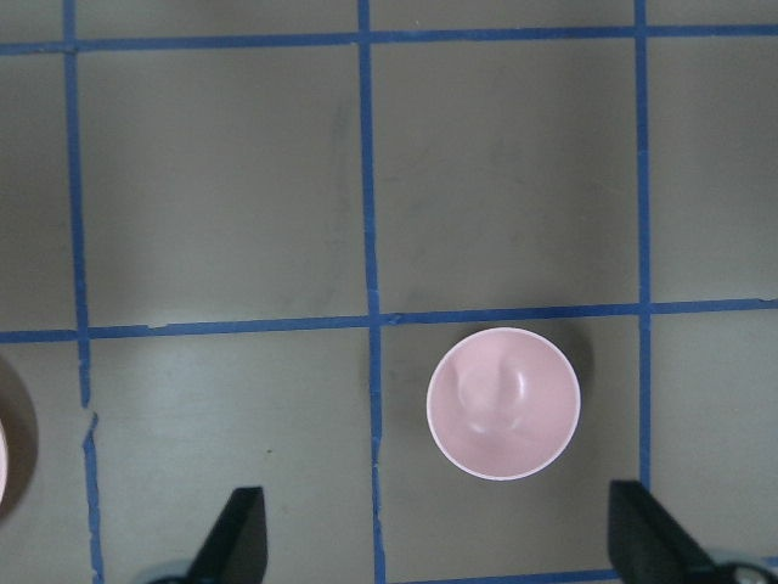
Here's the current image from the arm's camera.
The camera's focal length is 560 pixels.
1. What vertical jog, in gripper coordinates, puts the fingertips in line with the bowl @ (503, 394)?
down 6.5 cm
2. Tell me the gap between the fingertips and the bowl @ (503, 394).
approximately 34.4 cm
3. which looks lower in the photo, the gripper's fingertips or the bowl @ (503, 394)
the gripper's fingertips
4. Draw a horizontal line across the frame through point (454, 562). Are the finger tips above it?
yes
